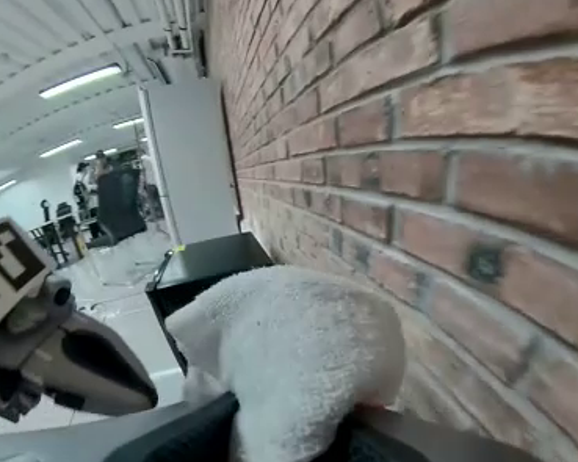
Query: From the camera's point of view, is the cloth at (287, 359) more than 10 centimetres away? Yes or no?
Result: No
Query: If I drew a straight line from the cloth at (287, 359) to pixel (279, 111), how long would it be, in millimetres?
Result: 625 millimetres
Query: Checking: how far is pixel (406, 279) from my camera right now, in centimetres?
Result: 26 centimetres
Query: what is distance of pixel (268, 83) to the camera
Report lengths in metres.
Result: 0.63 metres
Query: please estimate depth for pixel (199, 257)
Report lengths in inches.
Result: 31 inches
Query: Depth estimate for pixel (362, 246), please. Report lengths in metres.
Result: 0.34 metres
